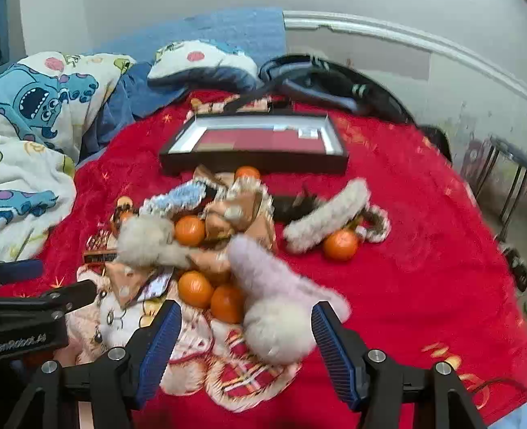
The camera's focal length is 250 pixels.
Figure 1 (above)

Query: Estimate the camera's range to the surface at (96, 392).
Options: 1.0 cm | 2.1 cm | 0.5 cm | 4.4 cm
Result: 4.4 cm
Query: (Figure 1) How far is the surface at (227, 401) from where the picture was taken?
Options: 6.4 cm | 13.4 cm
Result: 13.4 cm
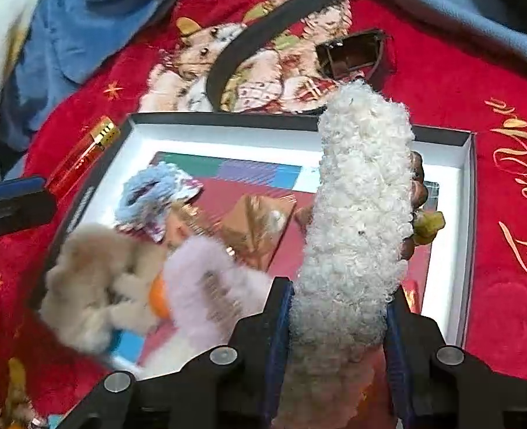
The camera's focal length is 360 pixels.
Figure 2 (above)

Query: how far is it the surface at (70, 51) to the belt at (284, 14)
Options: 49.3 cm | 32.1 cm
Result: 32.1 cm
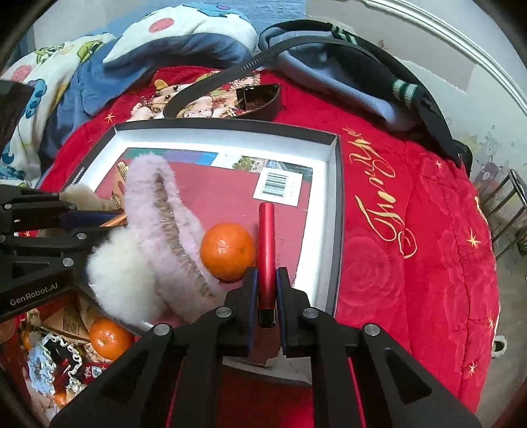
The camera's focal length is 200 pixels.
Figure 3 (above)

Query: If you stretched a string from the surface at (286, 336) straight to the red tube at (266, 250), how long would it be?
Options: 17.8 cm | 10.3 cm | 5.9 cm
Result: 5.9 cm
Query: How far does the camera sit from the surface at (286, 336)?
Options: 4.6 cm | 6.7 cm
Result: 6.7 cm
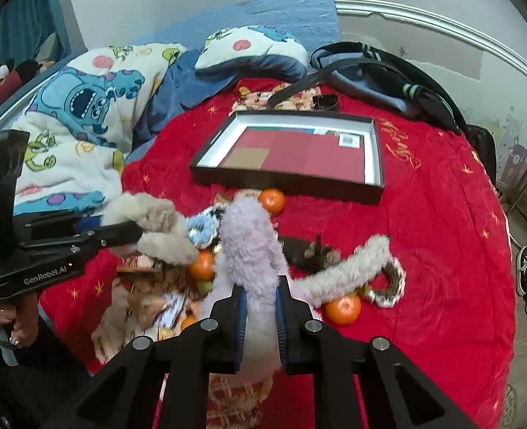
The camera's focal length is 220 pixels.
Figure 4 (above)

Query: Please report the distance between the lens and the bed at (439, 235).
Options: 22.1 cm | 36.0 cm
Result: 22.1 cm
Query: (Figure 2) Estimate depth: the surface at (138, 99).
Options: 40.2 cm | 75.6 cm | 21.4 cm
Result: 40.2 cm
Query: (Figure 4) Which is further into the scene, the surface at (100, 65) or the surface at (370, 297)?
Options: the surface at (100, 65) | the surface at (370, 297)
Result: the surface at (100, 65)
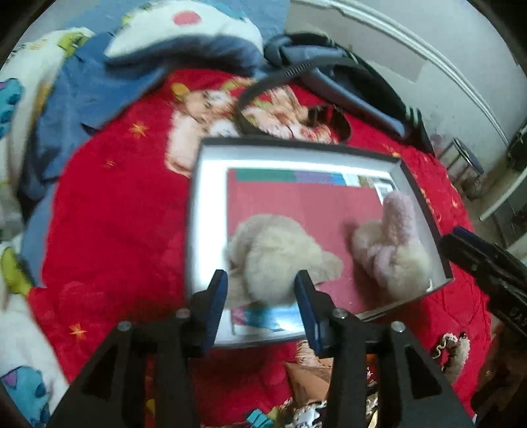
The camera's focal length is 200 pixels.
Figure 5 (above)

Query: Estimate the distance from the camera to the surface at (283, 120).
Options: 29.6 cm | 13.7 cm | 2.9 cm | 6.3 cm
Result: 29.6 cm
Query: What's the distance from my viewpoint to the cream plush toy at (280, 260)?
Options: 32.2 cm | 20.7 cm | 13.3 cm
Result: 13.3 cm
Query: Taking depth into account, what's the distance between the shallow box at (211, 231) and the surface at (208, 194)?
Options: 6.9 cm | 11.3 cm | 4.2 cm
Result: 4.2 cm
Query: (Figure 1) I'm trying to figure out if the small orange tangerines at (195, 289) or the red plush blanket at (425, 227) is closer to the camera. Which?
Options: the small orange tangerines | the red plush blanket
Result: the small orange tangerines
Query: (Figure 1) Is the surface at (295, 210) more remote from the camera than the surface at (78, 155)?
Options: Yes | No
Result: No
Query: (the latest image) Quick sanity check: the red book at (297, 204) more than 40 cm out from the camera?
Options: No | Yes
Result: No
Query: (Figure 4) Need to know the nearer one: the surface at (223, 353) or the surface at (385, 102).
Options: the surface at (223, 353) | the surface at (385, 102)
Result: the surface at (223, 353)
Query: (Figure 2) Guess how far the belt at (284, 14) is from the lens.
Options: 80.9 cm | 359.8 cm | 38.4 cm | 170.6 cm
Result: 38.4 cm
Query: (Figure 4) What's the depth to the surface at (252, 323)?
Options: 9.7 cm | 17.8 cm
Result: 9.7 cm
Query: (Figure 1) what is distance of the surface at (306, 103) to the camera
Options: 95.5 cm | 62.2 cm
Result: 62.2 cm
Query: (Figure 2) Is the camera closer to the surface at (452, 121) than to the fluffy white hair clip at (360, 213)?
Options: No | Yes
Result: No
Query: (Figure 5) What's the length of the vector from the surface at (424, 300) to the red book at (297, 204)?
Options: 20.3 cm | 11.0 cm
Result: 20.3 cm
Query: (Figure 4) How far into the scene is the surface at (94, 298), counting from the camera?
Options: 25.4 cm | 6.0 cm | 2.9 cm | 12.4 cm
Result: 25.4 cm
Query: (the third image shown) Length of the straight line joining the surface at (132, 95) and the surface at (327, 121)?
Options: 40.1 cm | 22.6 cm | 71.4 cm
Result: 40.1 cm
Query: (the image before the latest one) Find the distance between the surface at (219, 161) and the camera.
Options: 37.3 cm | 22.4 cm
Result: 37.3 cm
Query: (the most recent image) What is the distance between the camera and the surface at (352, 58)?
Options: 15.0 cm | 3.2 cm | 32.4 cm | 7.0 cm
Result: 32.4 cm
